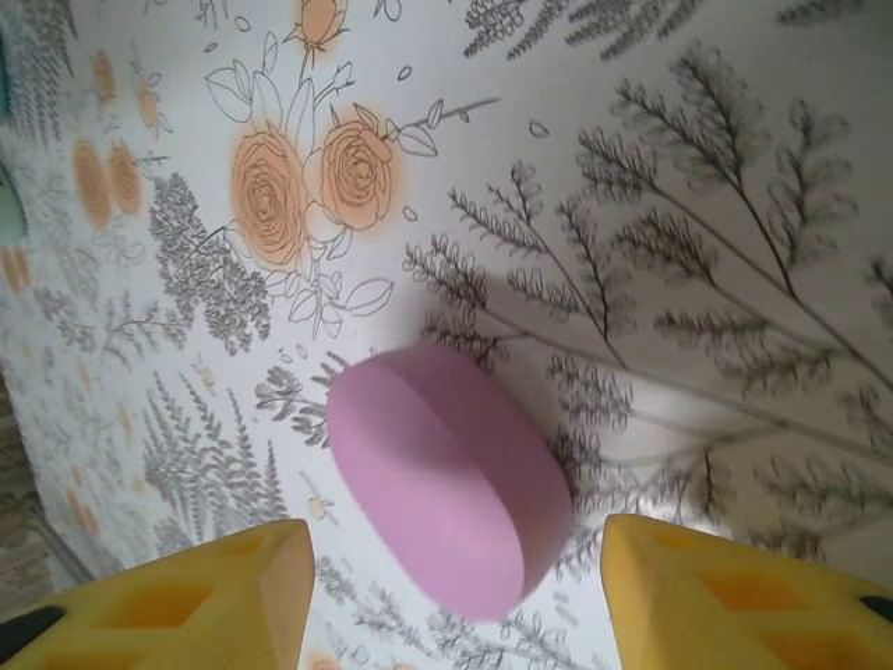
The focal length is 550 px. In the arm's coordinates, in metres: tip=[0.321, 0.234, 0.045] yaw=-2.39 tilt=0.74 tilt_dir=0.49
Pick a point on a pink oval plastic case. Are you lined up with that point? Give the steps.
Pink oval plastic case: at (454, 475)
Going straight down, the gripper lands at: (487, 520)
Error right in the image ≈ -0.007 m
Error up in the image ≈ 0.007 m
Image right, in the arm's axes = (cos(yaw), sin(yaw)) = (cos(-2.39), sin(-2.39)) = (-0.731, -0.683)
Image up, in the arm's axes = (-sin(yaw), cos(yaw)) = (0.683, -0.731)
Move = error right * image right + error up * image up = -0.007 * (-0.731, -0.683) + 0.007 * (0.683, -0.731) = (0.010, 0.000) m
Target = tip + move = (0.321, 0.234) + (0.010, 0.000) = (0.331, 0.234) m
Distance to move = sqrt(0.010^2 + 0.000^2) = 0.010 m
Lined up (within 0.02 m)? 0.010 < 0.02, so yes
